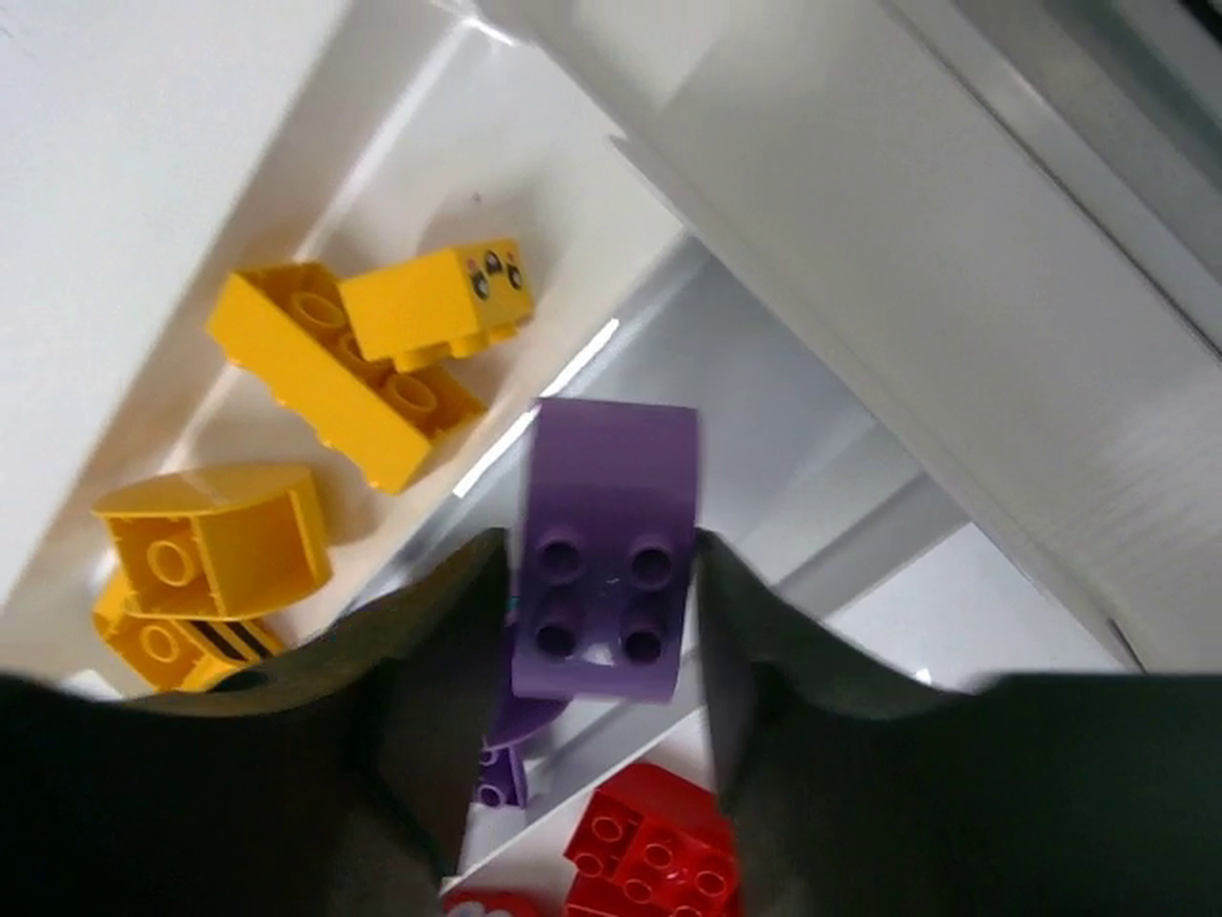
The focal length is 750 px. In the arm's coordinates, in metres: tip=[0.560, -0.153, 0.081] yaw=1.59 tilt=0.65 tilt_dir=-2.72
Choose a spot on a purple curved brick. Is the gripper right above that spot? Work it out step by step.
Purple curved brick: at (608, 516)
Where the gripper would land: (598, 549)
Gap right in the image ≈ 0.004 m
Gap up in the image ≈ 0.009 m
Image right, in the arm's axes = (cos(yaw), sin(yaw)) = (cos(1.59), sin(1.59)) = (-0.019, 1.000)
Image up, in the arm's axes = (-sin(yaw), cos(yaw)) = (-1.000, -0.019)
Move = gap right × image right + gap up × image up = 0.004 × (-0.019, 1.000) + 0.009 × (-1.000, -0.019) = (-0.009, 0.004) m
Target = tip + move = (0.560, -0.153) + (-0.009, 0.004) = (0.551, -0.149) m
Distance to move = √((-0.009)² + 0.004²) = 0.010 m
Lined up (within 0.02 m)? 0.010 < 0.02, so yes
